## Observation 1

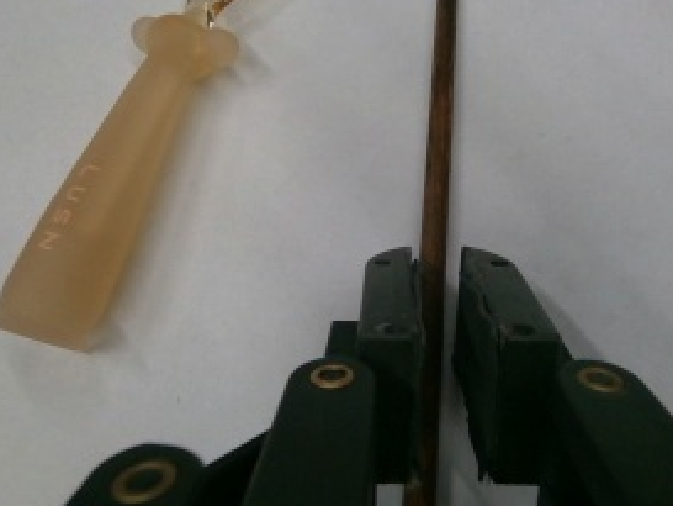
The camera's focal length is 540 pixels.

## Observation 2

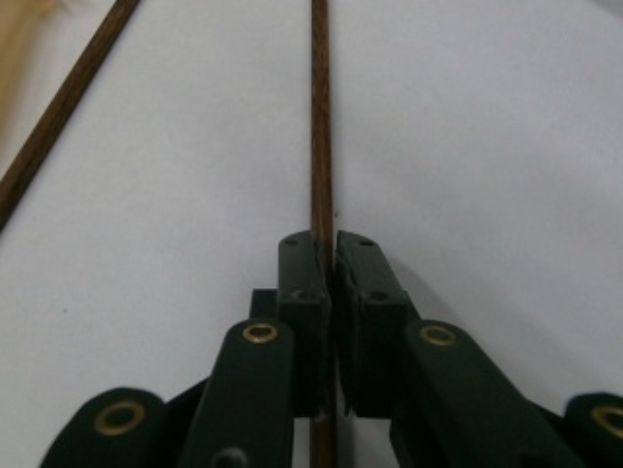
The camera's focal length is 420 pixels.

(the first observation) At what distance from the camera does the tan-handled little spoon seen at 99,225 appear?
11.0 centimeters

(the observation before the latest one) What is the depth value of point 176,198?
12.6 centimeters

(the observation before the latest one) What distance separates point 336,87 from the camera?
12.9 centimeters

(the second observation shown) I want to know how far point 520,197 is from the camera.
11.8 centimeters

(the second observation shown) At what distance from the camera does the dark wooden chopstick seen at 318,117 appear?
12.6 centimeters

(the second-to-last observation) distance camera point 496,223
11.4 centimeters

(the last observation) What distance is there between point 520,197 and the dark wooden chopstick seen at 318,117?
6.0 centimeters

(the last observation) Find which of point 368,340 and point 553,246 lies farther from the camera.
point 553,246

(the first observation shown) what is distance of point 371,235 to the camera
11.7 centimeters

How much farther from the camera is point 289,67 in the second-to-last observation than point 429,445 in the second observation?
7.1 centimeters

